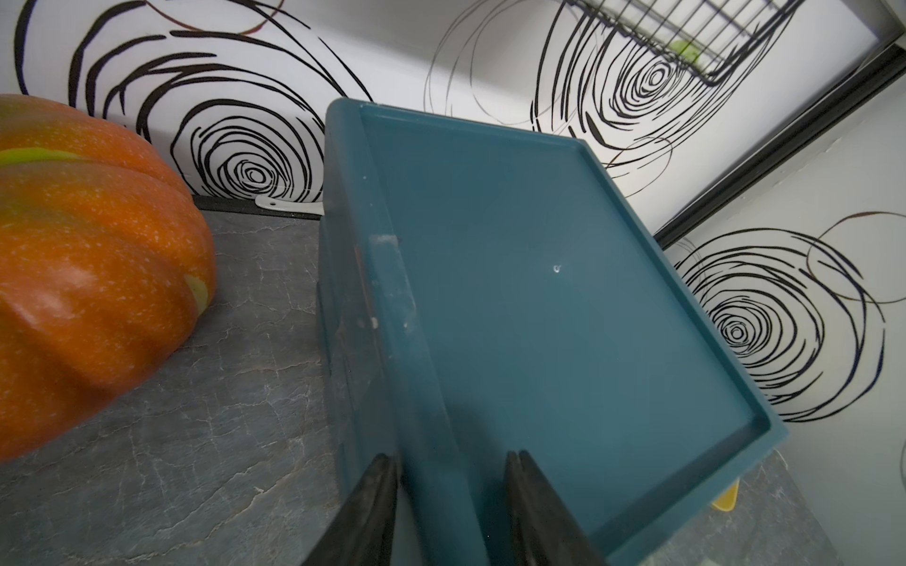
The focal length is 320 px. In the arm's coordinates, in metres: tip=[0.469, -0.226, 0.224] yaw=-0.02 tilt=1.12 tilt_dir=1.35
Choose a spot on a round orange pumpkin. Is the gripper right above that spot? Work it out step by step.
Round orange pumpkin: pixel (105, 234)
Where the gripper would land: (449, 465)
Error right in the picture ≈ -0.168 m
Error up in the picture ≈ 0.110 m
Picture right, in the arm's axes = (cos(yaw), sin(yaw)) = (cos(-0.02), sin(-0.02)) = (1.000, -0.020)
Picture up, in the arm's axes = (-sin(yaw), cos(yaw)) = (0.020, 1.000)
Move = error right × picture right + error up × picture up = -0.168 × (1.000, -0.020) + 0.110 × (0.020, 1.000) = (-0.166, 0.113) m
New position = tip + move = (0.469, -0.226) + (-0.166, 0.113) = (0.303, -0.113) m
Distance to move = √((-0.166)² + 0.113²) = 0.201 m
Lined up (within 0.02 m)? 0.201 ≥ 0.02, so no
